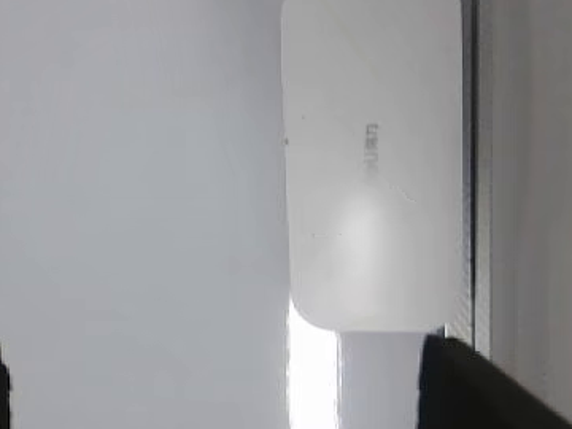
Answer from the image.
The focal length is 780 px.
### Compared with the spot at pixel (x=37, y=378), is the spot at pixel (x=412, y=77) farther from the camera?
Nope

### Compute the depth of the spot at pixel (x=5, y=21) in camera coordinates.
About 32.1cm

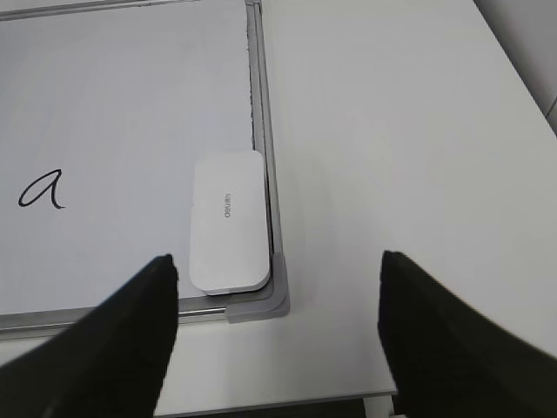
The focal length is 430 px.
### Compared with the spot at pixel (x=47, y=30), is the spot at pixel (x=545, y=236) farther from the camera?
Nope

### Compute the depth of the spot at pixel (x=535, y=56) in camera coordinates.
About 46.4cm

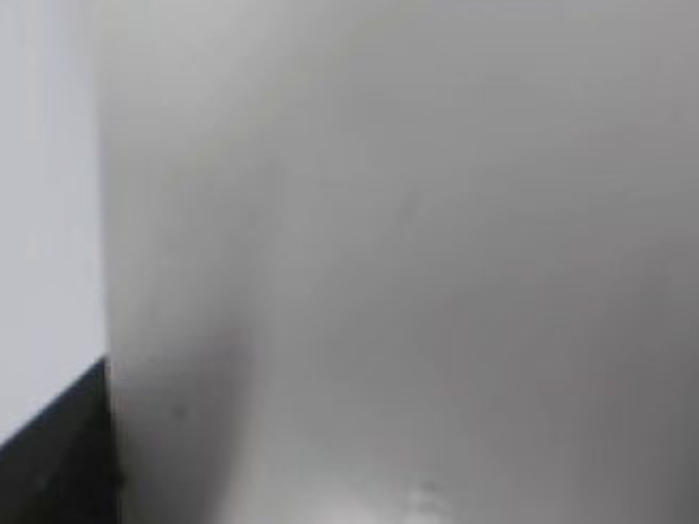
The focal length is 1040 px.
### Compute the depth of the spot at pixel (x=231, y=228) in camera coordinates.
About 9.7cm

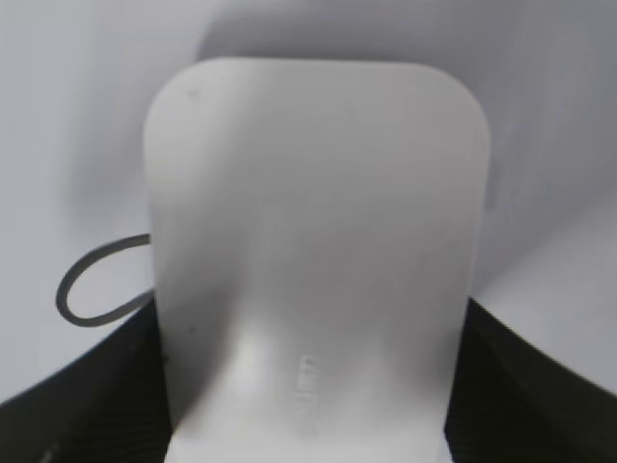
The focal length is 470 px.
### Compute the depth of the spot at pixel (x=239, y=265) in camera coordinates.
About 9.8cm

